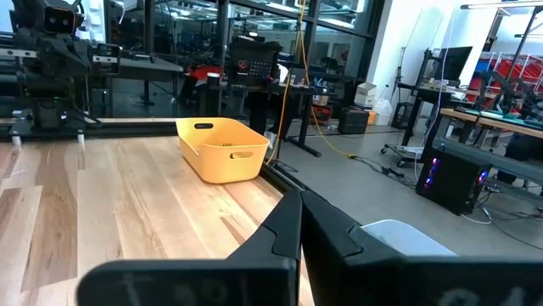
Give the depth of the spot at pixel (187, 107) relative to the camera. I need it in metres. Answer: 3.55 m
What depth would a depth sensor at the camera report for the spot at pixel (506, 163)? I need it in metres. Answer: 2.27 m
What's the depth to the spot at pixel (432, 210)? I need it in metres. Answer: 2.52 m
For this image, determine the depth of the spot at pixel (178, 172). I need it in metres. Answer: 0.54 m
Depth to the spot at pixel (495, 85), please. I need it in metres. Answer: 2.92 m
